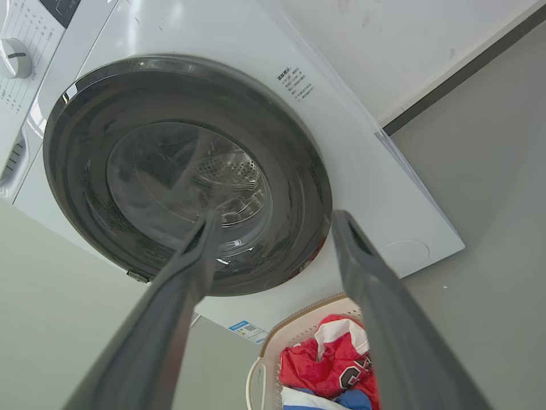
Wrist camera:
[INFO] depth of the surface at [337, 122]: 41.1 cm
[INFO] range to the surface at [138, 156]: 48.3 cm
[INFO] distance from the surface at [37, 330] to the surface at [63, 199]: 91.0 cm
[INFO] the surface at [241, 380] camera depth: 83.4 cm
